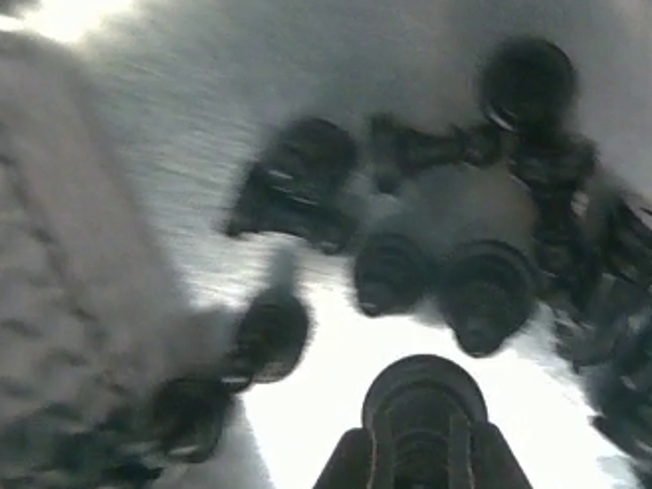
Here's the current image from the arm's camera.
[request] Tell me the distance between the camera and the surface at (557, 181). Use cm. Format: JSON
[reply] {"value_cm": 12.5}
[request] the surface at (423, 153) further than 9 centimeters from cam
Format: JSON
[reply] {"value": true}
[request] What's the z-distance of the surface at (611, 311) from the camera, in cm? Format: JSON
[reply] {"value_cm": 13.2}
[request] Need depth of the surface at (119, 54) from the camera. Use cm. Format: JSON
[reply] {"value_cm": 15.4}
[request] how far is it the surface at (611, 311) to the surface at (557, 181)
Use cm. Format: JSON
[reply] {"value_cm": 2.6}
[request] Please determine whether the surface at (246, 315) is closer to the camera than the surface at (478, 482). Format: JSON
[reply] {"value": false}
